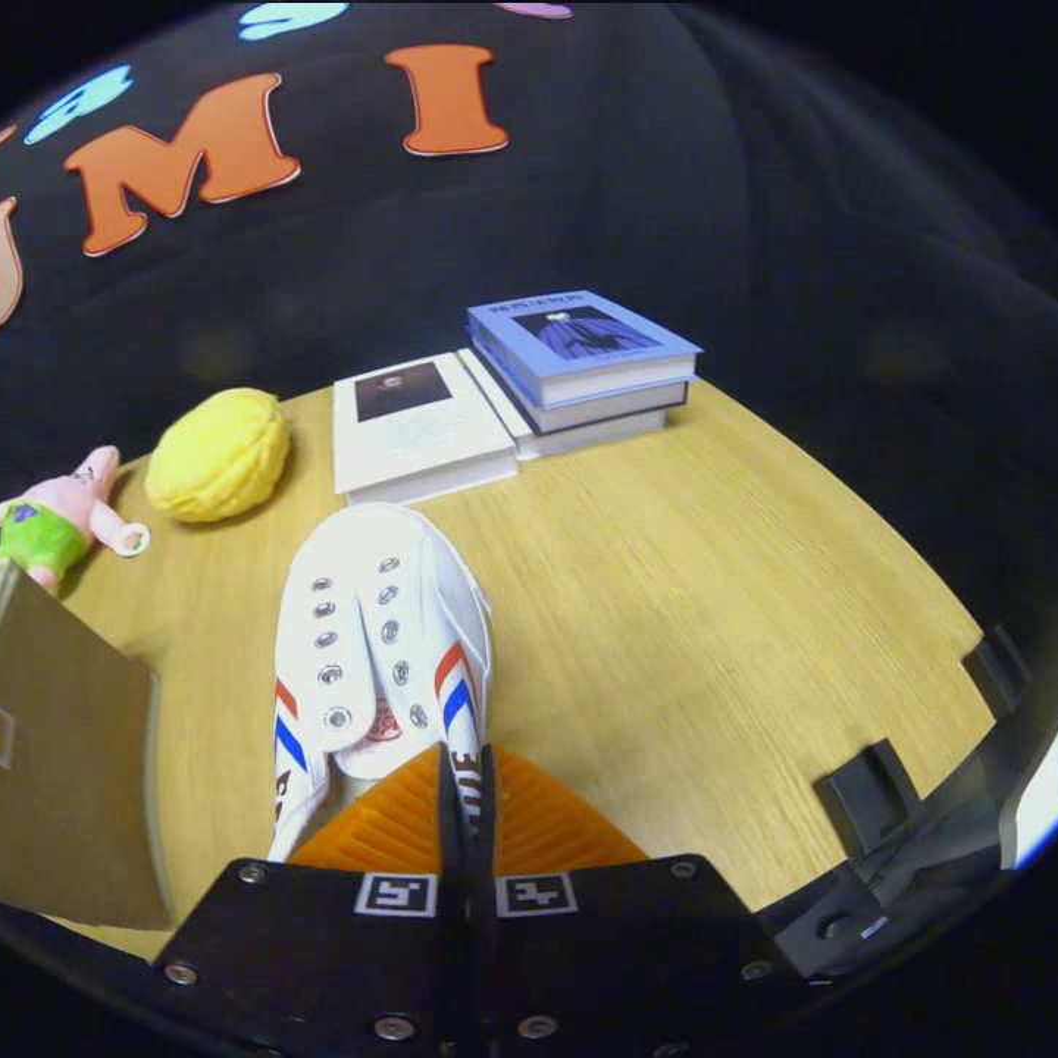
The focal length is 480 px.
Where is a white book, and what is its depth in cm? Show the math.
Pixel: (420, 438)
Edges: (334, 452), (493, 410)
Apparent span = √((493 - 334)² + (452 - 410)²) = 164 px
Physical span ≈ 16.3 cm
Depth = focal length · physical span / apparent span = 480 · 16.3 / 164 = 47.7 cm
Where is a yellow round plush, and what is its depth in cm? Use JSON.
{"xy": [218, 460], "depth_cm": 39.6}
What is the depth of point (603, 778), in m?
0.228
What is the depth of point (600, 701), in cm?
26.4
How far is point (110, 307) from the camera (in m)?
0.499
